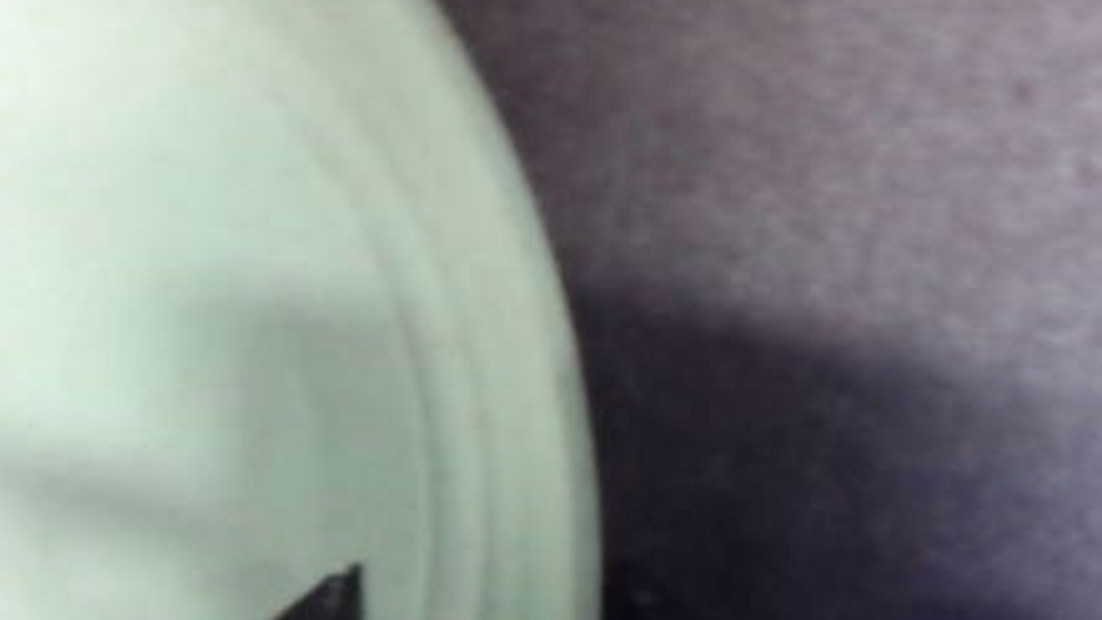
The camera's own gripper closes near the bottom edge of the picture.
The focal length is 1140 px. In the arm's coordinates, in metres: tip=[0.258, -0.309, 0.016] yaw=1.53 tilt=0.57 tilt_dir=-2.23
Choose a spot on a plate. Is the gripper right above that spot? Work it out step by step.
Plate: pixel (114, 292)
Going straight down, the gripper lands at: (486, 601)
Offset right in the picture ~ -0.050 m
Offset up in the picture ~ 0.037 m
Picture right, in the arm's axes = (cos(yaw), sin(yaw)) = (cos(1.53), sin(1.53)) = (0.041, 0.999)
Picture up, in the arm's axes = (-sin(yaw), cos(yaw)) = (-0.999, 0.041)
Move = offset right * picture right + offset up * picture up = -0.050 * (0.041, 0.999) + 0.037 * (-0.999, 0.041) = (-0.039, -0.048) m
Target = tip + move = (0.258, -0.309) + (-0.039, -0.048) = (0.219, -0.357) m
Length of the move = sqrt((-0.039)**2 + (-0.048)**2) = 0.062 m
Lined up (within 0.02 m)? 0.062 >= 0.02, so no
